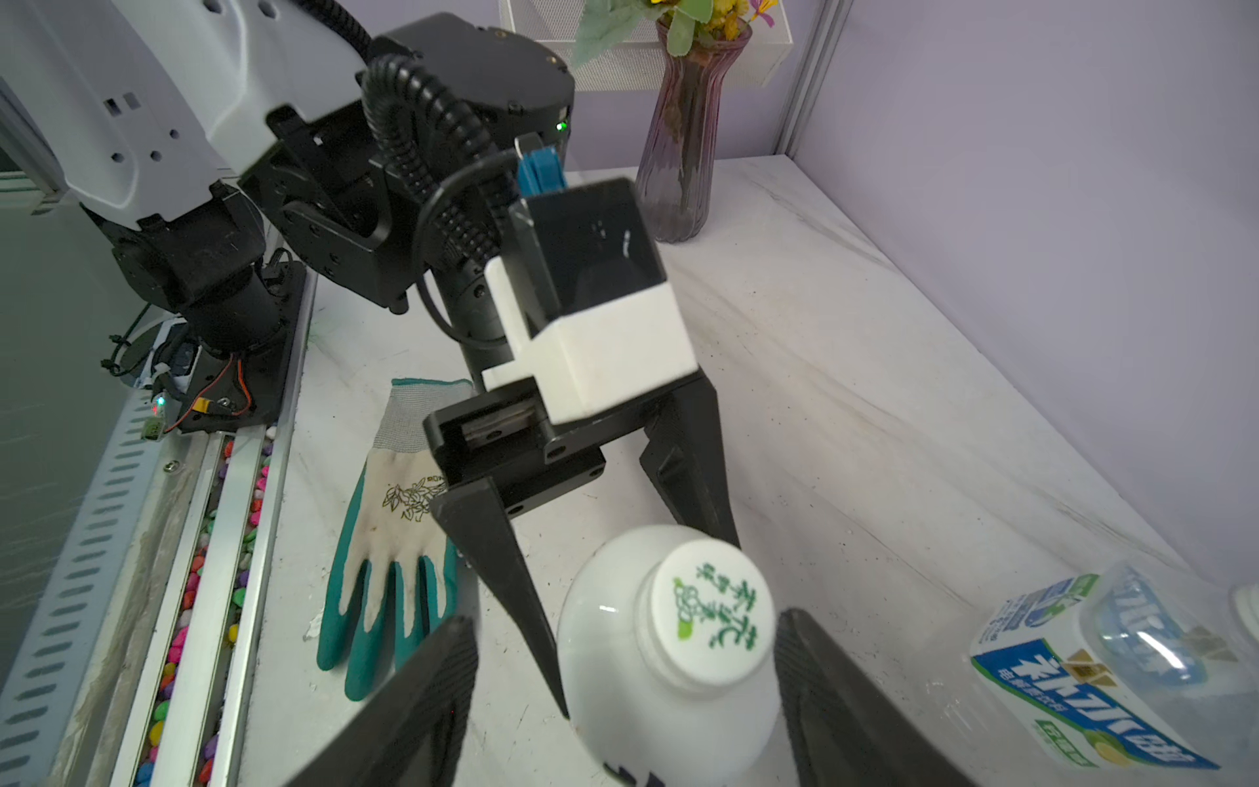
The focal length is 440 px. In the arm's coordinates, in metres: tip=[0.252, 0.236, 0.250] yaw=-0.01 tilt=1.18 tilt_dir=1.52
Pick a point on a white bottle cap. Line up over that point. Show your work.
White bottle cap: pixel (710, 621)
Going straight down, the gripper lands at: (609, 672)
Gap right in the image ≈ 0.019 m
Gap up in the image ≈ 0.003 m
Image right, in the arm's axes = (cos(yaw), sin(yaw)) = (cos(-0.01), sin(-0.01)) = (1.000, -0.010)
Image up, in the arm's axes = (-sin(yaw), cos(yaw)) = (0.010, 1.000)
Move = gap right × image right + gap up × image up = 0.019 × (1.000, -0.010) + 0.003 × (0.010, 1.000) = (0.019, 0.003) m
New position = tip + move = (0.252, 0.236) + (0.019, 0.003) = (0.271, 0.239) m
Length of the move = √(0.019² + 0.003²) = 0.019 m
Lined up to begin with (within 0.02 m)? 0.019 < 0.02, so yes
